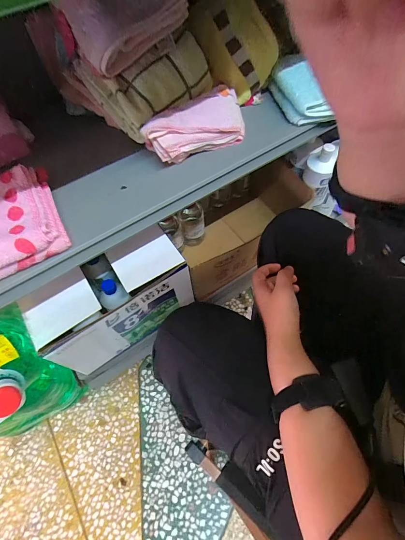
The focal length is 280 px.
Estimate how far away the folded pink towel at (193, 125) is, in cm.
47.7
